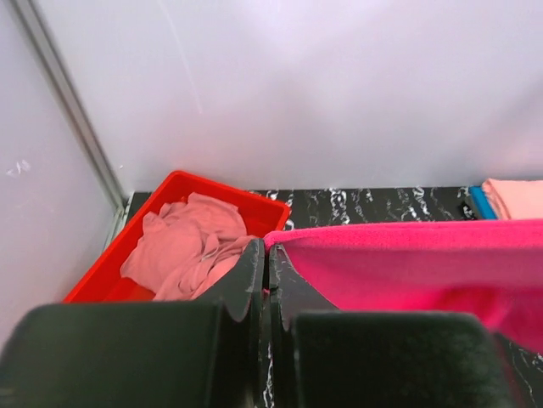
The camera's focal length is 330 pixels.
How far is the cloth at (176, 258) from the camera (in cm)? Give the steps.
True size ~ 24.2 cm
Endpoints: (154, 291), (217, 200)
Size in pixels = sqrt((217 - 154)**2 + (291 - 200)**2) = 111 px
Distance from the camera = focal length * true size / size in pixels = 330 * 24.2 / 111 = 71.9 cm
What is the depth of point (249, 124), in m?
0.684
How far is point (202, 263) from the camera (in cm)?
60.0
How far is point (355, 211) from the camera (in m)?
0.803
